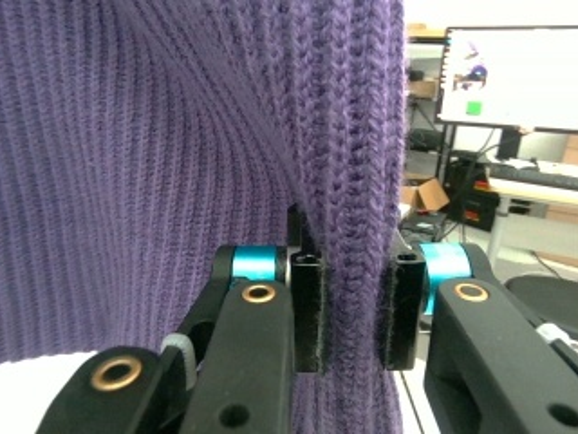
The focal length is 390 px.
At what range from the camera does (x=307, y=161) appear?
0.280ft

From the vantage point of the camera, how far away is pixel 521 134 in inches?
60.96

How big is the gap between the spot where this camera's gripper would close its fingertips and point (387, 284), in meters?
0.028

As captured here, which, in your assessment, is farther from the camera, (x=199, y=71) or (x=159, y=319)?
(x=159, y=319)

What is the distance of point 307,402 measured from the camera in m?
0.098

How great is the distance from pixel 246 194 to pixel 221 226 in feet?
0.056

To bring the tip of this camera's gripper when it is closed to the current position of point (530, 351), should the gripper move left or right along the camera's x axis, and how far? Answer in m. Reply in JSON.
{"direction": "right", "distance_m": 0.024}

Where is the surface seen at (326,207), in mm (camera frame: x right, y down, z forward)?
(8, -2, 85)

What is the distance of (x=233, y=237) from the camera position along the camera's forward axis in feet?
0.478

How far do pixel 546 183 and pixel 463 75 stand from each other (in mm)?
531

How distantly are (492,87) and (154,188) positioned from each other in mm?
1630

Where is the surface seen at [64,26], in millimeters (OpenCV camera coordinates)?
(-78, -66, 137)

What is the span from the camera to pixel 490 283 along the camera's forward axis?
0.079 meters

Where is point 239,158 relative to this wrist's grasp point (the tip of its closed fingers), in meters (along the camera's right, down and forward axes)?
(-0.029, -0.028, 0.020)

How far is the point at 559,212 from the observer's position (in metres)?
2.006

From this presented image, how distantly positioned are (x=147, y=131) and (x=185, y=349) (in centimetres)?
9.9

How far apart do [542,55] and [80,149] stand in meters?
1.658

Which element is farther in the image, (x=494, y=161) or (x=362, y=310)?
(x=494, y=161)

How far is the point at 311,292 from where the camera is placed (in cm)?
8.5

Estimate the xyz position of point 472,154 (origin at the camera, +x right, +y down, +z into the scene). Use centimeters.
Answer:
(124.9, -42.4, 263.0)

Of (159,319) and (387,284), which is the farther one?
(159,319)

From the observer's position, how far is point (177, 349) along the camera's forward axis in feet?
0.208

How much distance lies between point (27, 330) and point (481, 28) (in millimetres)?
1680

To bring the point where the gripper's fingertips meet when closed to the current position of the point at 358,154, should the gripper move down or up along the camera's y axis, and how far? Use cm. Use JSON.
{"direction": "up", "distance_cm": 2.1}

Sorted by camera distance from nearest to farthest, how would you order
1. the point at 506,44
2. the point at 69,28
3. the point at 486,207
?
the point at 69,28 → the point at 506,44 → the point at 486,207

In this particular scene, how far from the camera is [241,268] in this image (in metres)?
0.089

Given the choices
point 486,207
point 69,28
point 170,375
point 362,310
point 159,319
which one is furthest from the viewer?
point 486,207
